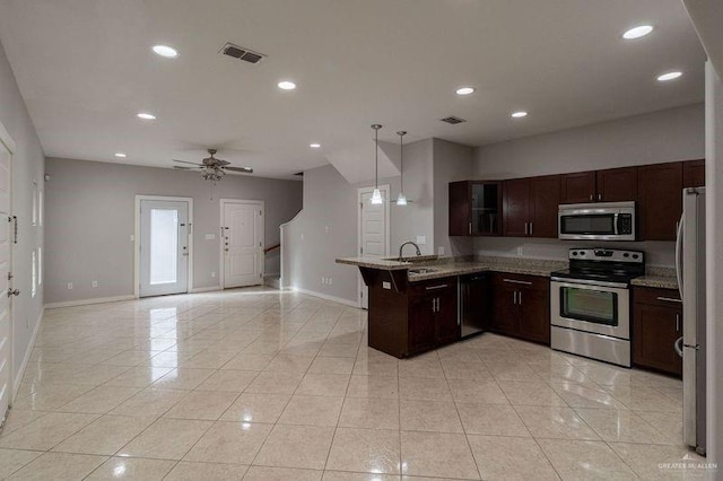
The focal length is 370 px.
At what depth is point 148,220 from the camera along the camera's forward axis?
25.1 feet

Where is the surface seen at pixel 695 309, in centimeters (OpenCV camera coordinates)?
(221, 46, 243)

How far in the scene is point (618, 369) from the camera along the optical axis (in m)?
3.71

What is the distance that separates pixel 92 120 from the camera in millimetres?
4438

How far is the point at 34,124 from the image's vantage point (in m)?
4.58

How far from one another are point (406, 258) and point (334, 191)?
9.12 ft

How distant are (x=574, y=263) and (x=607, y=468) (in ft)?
9.57

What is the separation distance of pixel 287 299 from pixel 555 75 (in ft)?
19.6

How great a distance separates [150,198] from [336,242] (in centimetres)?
402

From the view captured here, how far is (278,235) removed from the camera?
9.58 m

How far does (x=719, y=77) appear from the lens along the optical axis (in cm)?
128

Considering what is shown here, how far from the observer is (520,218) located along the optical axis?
4.96m

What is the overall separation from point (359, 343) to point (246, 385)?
5.24 feet

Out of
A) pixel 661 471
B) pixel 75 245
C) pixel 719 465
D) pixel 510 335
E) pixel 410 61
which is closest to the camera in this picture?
pixel 719 465

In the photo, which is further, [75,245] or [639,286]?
[75,245]

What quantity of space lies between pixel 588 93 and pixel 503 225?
201 centimetres

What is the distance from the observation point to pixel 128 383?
344 centimetres

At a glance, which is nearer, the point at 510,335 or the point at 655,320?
the point at 655,320

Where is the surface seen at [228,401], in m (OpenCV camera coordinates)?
(-1.11, 1.34, 3.07)

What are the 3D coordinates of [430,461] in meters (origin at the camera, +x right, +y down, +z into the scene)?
(0.43, 1.36, 2.27)

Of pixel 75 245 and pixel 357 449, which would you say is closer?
pixel 357 449

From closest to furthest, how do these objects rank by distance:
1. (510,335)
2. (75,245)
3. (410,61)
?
(410,61), (510,335), (75,245)

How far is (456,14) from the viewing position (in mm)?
2275
